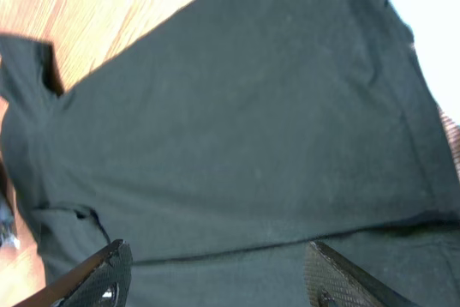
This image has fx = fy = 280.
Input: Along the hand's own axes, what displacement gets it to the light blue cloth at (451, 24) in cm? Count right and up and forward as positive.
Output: [14.2, 7.3, 11.4]
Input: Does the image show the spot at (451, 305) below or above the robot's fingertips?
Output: below
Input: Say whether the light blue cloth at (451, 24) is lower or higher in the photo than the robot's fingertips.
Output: higher
